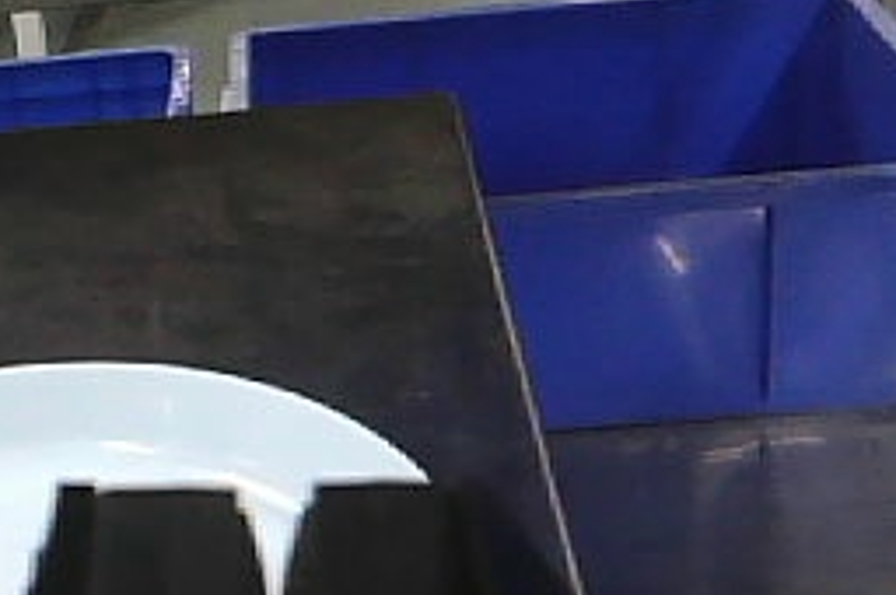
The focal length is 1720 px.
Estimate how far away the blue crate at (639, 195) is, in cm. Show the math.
Real size ≈ 27.2 cm
Edge pixels: (625, 0), (657, 419)
Size in the image = √((657 - 625)² + (419 - 0)²) = 420 px
Distance = focal length × real size / size in the image = 1720 × 27.2 / 420 = 111.4 cm
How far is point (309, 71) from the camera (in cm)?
115.7
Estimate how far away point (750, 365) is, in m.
1.075
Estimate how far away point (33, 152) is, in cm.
56.2
